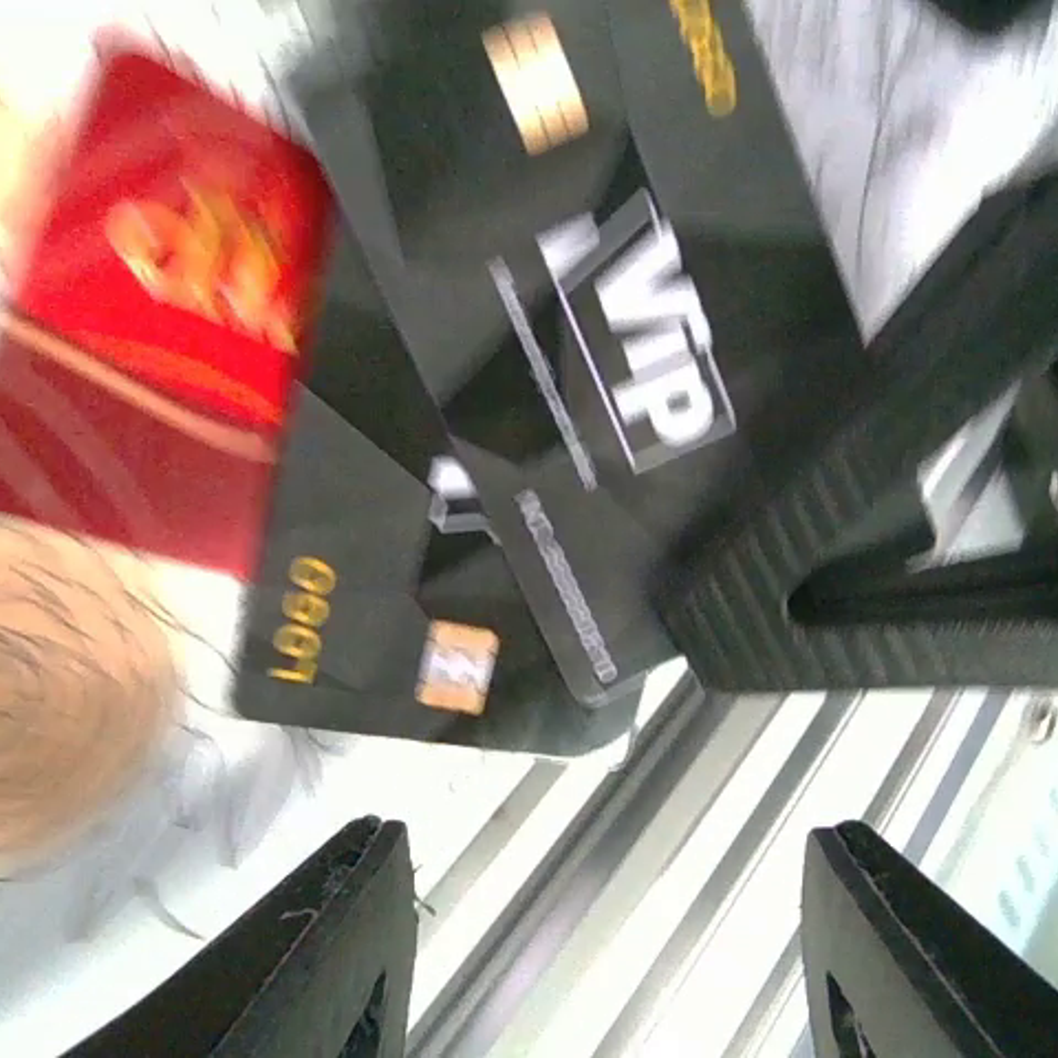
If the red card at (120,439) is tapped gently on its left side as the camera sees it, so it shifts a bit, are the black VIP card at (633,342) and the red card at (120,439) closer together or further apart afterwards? closer together
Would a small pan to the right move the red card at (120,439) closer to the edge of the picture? yes
